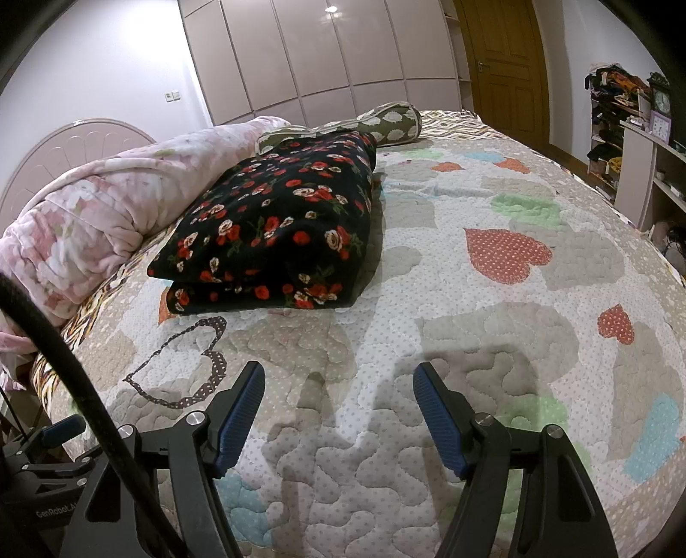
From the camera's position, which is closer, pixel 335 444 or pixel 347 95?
pixel 335 444

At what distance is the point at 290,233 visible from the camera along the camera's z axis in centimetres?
17.0

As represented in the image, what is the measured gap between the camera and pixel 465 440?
63 mm

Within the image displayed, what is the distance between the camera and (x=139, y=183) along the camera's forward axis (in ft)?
1.500

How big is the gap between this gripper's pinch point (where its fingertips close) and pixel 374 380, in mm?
41

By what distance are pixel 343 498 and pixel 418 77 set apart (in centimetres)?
247.8

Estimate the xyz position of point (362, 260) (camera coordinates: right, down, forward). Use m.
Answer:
(0.018, -0.025, 0.205)

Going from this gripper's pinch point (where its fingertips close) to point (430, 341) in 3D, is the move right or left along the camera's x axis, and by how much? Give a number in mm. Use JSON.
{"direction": "right", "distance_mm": 61}

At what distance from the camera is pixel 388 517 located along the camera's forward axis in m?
0.096

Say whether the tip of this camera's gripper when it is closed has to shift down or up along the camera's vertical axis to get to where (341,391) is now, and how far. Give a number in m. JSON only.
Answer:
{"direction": "down", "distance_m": 0.026}

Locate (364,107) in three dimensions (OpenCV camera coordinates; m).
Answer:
(0.207, -1.534, 1.788)

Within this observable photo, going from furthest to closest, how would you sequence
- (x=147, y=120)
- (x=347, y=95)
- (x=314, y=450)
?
(x=347, y=95) → (x=147, y=120) → (x=314, y=450)

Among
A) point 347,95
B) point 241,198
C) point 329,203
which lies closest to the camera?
point 329,203

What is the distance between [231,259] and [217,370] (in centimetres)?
9.0

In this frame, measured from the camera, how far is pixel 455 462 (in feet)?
0.203

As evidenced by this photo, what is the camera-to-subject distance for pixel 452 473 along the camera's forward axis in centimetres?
10.6

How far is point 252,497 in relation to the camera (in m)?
0.112

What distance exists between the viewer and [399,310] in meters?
0.196

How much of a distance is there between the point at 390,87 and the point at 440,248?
2.184 m

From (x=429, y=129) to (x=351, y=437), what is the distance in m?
0.951

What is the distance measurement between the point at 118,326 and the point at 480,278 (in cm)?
44.4

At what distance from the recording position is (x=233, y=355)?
0.198m

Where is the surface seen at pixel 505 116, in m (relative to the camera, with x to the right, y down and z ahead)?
(1.801, -1.904, 1.948)

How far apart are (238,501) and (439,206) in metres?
0.353

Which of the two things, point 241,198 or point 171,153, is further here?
point 171,153

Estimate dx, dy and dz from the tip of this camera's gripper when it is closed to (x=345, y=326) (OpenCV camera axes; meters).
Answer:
(0.004, -0.011, 0.067)

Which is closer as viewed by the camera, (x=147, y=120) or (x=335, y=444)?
(x=335, y=444)
